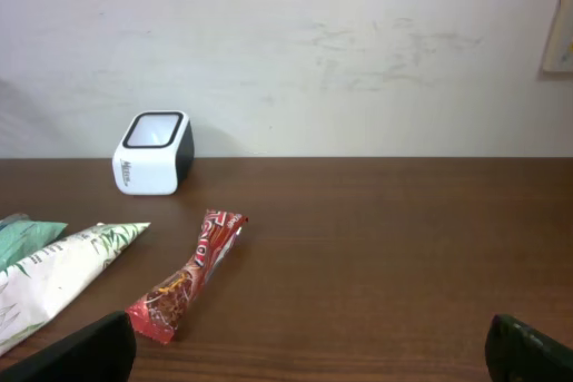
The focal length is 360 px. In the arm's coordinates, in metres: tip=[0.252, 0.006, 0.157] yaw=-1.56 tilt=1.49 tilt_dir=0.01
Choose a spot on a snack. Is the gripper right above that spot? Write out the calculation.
Snack: pixel (157, 311)
Going straight down, the gripper lands: below the picture
Offset right in the picture ~ -0.132 m
Offset up in the picture ~ 0.153 m
Picture right, in the arm's axes = (cos(yaw), sin(yaw)) = (cos(-1.56), sin(-1.56)) = (0.011, -1.000)
Picture up, in the arm's axes = (-sin(yaw), cos(yaw)) = (1.000, 0.011)
Move = offset right * picture right + offset up * picture up = -0.132 * (0.011, -1.000) + 0.153 * (1.000, 0.011) = (0.152, 0.134) m
Goal = tip + move = (0.252, 0.006) + (0.152, 0.134) = (0.404, 0.140) m
Distance to move = sqrt(0.152**2 + 0.134**2) = 0.203 m
Lined up (within 0.02 m)? 0.203 >= 0.02, so no
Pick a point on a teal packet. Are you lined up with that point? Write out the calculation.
Teal packet: pixel (16, 235)
Going straight down, the gripper lands: below the picture
Offset right in the picture ~ -0.314 m
Offset up in the picture ~ 0.243 m
Picture right, in the arm's axes = (cos(yaw), sin(yaw)) = (cos(-1.56), sin(-1.56)) = (0.011, -1.000)
Picture up, in the arm's axes = (-sin(yaw), cos(yaw)) = (1.000, 0.011)
Move = offset right * picture right + offset up * picture up = -0.314 * (0.011, -1.000) + 0.243 * (1.000, 0.011) = (0.240, 0.317) m
Goal = tip + move = (0.252, 0.006) + (0.240, 0.317) = (0.492, 0.323) m
Distance to move = sqrt(0.240**2 + 0.317**2) = 0.398 m
Lined up (within 0.02 m)? 0.398 >= 0.02, so no
